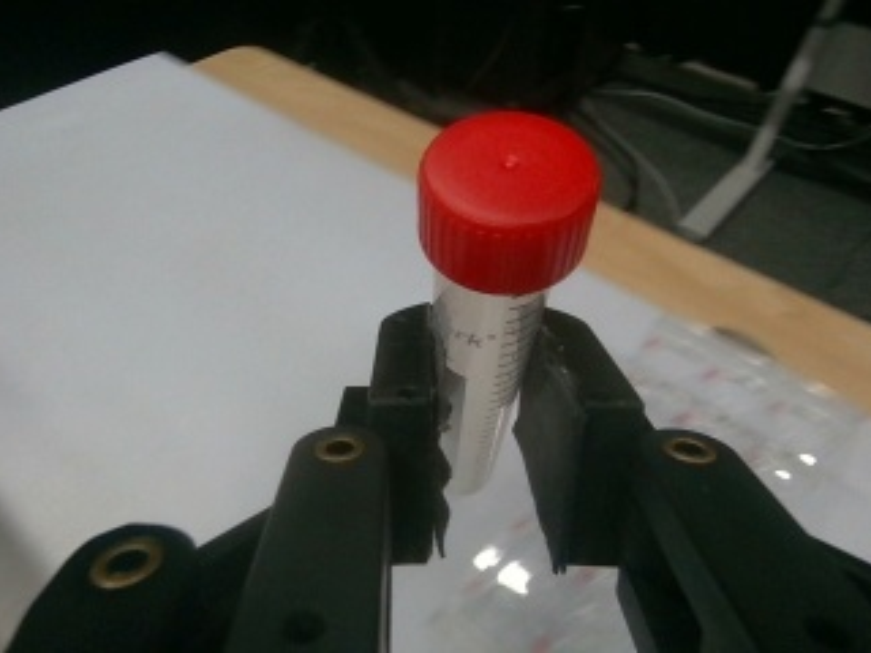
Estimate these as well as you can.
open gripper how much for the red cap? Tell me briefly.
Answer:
About 0.017 m, judging by the image.
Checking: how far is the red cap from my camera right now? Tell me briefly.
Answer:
Approximately 0.057 m.
